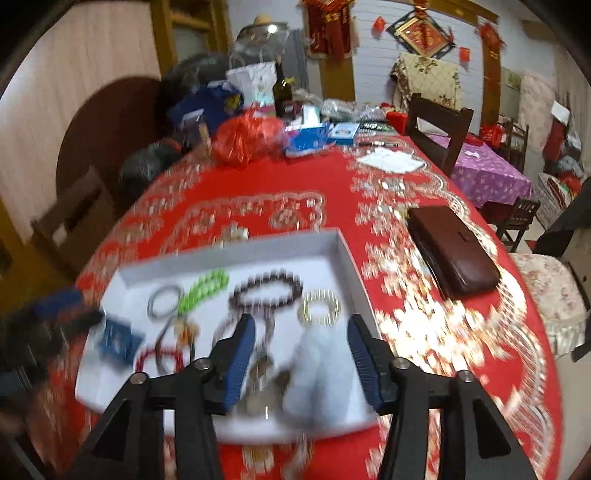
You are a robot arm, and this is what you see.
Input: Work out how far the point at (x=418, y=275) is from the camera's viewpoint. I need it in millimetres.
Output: 247 millimetres
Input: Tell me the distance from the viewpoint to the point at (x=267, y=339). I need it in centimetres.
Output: 21.2 centimetres
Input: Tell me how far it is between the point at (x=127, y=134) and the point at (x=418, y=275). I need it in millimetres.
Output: 1350 millimetres
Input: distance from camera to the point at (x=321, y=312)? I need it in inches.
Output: 9.0 inches
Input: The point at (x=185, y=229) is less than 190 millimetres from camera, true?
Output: no
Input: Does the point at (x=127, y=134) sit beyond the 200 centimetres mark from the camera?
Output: no
